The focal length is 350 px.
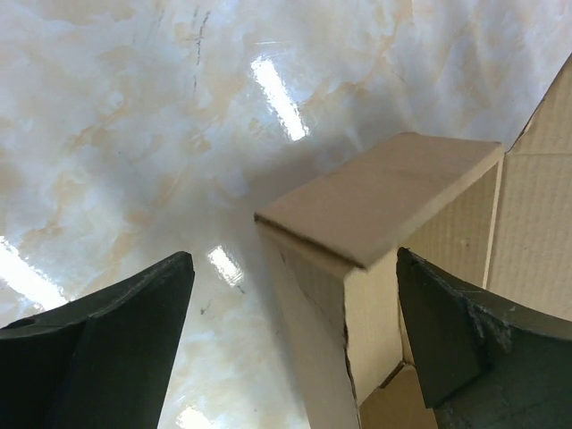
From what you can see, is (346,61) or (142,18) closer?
(142,18)

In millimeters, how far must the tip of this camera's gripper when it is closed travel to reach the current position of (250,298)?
63

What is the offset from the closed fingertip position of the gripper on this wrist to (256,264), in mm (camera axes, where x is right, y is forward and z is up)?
(-20, 47, -8)

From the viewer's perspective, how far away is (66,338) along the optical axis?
0.222 feet

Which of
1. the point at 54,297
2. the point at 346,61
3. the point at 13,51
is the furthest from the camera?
the point at 346,61

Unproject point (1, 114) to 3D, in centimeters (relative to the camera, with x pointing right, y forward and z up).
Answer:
(-11.6, 13.8, 4.0)

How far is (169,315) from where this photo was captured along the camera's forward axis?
0.396ft

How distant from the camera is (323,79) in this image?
0.605 feet

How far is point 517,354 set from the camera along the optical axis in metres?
0.067

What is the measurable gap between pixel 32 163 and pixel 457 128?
0.769 feet

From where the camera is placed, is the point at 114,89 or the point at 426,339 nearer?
the point at 426,339

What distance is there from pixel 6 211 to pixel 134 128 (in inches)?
2.50

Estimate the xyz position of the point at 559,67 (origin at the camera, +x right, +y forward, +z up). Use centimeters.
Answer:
(19.2, 24.7, 10.6)

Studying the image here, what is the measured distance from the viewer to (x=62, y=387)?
0.219ft

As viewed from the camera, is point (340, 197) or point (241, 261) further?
point (241, 261)

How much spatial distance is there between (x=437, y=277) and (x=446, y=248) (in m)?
0.084

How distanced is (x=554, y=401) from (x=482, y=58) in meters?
0.221

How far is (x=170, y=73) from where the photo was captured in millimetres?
157

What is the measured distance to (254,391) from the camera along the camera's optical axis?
218 mm

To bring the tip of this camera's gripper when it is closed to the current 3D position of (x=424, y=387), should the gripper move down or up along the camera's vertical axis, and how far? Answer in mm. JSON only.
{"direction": "down", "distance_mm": 39}

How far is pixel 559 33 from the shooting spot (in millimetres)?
239

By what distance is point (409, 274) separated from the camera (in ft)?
0.429

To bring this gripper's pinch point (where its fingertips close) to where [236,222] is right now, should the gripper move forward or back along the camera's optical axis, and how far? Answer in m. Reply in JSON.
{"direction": "forward", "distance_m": 0.037}

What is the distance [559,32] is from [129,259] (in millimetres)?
311

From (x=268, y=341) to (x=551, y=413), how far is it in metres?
0.168

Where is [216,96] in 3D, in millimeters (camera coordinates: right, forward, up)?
(-35, 167, 57)

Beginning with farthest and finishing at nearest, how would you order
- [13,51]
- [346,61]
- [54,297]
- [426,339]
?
[346,61], [54,297], [13,51], [426,339]
